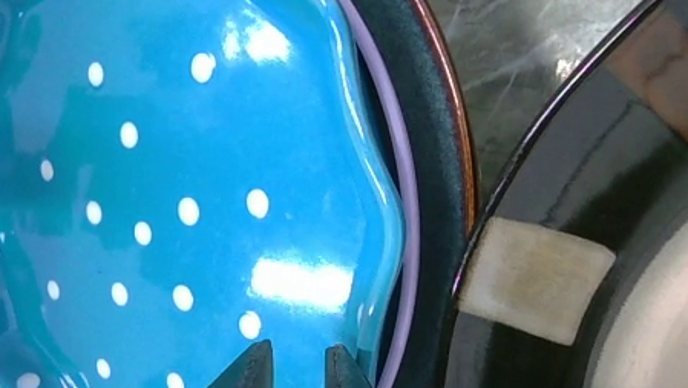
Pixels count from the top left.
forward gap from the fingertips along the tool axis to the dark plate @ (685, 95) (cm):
1.3
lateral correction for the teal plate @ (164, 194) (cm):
left 4.3
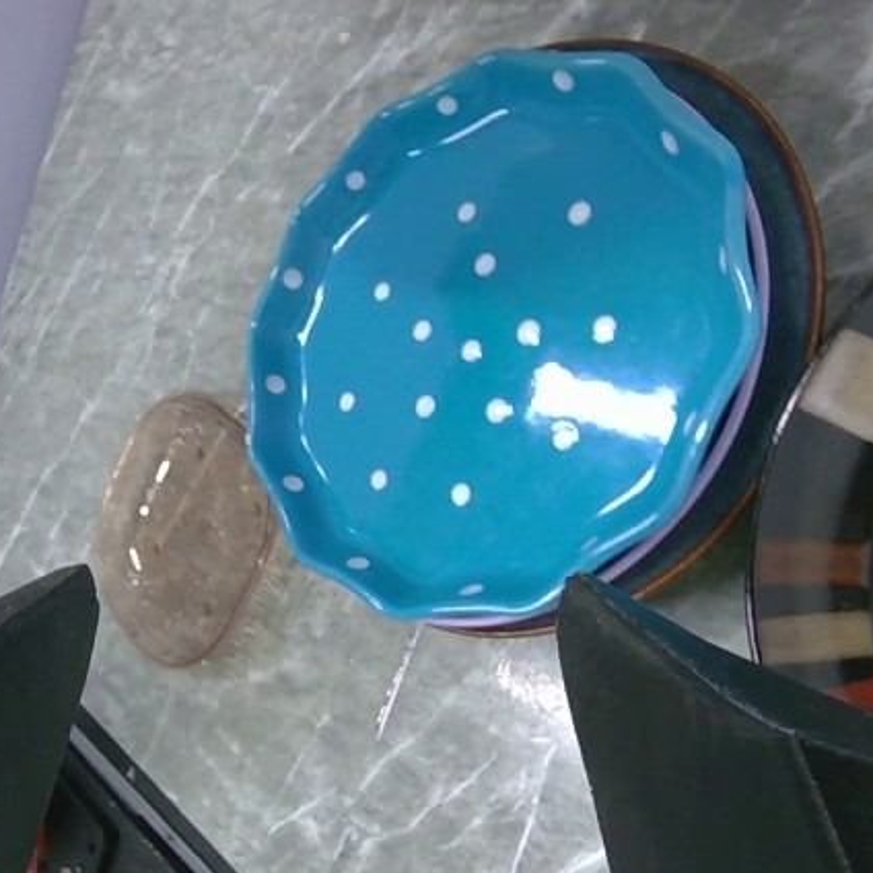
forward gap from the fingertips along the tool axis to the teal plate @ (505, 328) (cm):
14.1
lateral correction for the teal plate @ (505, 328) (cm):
right 5.8
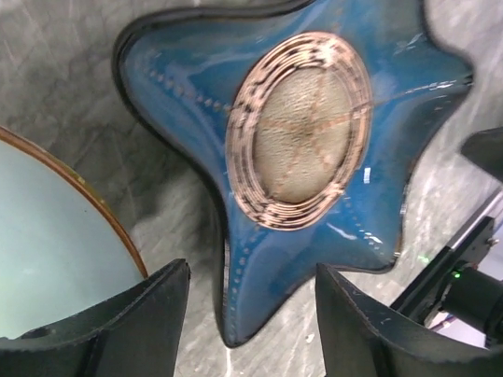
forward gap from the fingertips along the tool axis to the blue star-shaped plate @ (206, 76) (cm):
5.2
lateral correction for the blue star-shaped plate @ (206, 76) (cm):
left 1.8
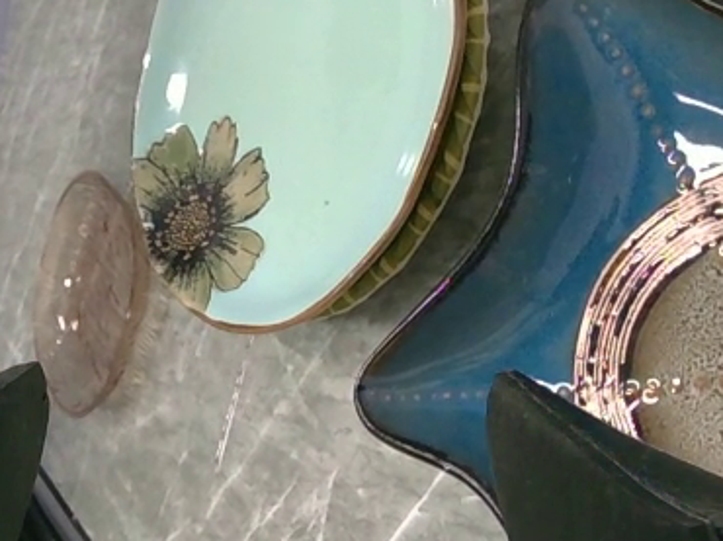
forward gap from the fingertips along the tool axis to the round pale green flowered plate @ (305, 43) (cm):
19.5
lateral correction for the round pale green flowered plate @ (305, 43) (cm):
right 1.1
